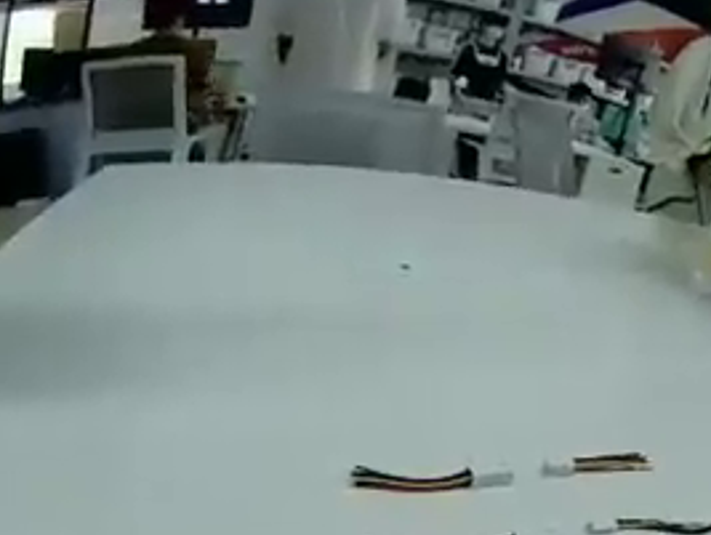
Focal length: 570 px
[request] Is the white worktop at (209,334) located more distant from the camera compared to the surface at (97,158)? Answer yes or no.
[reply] No.
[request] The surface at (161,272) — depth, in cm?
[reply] 55.3 centimetres.
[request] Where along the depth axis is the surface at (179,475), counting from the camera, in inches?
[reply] 11.2 inches.
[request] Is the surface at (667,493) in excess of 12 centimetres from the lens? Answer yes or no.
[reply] Yes.
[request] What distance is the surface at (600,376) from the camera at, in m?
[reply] 0.430 metres.
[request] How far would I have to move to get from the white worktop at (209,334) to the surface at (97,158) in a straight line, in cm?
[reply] 217.6 centimetres.
